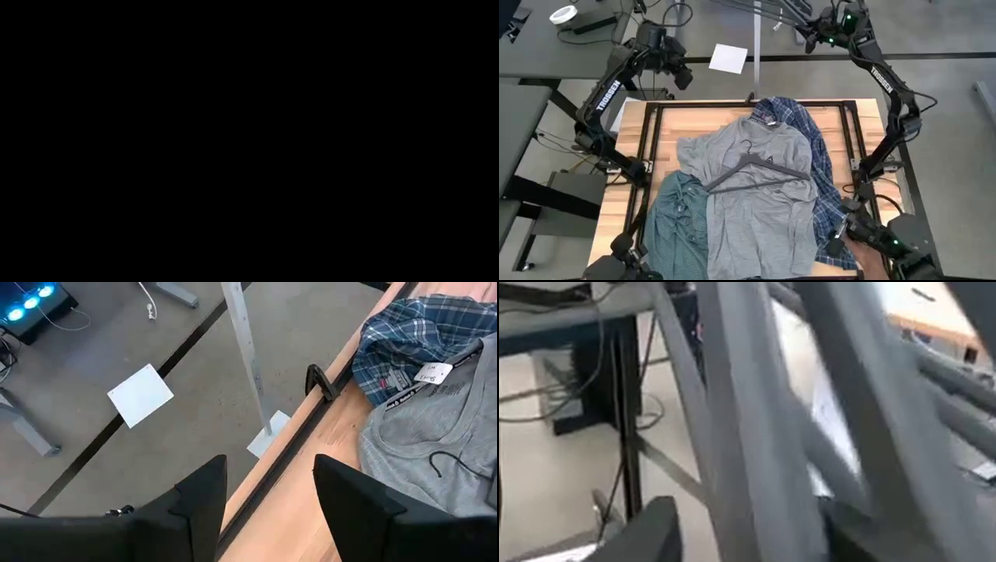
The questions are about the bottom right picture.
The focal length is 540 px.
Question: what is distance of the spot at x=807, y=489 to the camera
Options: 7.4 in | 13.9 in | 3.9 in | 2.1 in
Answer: 3.9 in

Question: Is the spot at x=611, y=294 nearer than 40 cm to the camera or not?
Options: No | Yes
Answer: No

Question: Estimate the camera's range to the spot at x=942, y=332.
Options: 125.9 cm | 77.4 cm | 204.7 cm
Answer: 125.9 cm

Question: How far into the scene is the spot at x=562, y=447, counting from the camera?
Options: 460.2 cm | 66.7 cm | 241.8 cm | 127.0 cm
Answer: 241.8 cm

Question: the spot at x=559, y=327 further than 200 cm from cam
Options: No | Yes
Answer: No

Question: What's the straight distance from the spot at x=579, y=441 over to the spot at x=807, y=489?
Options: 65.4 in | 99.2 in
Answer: 99.2 in

